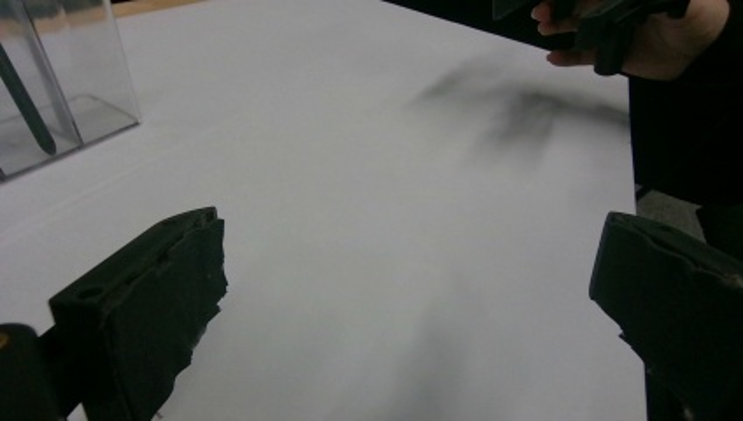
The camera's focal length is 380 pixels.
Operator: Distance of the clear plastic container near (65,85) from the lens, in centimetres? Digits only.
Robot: 20.5
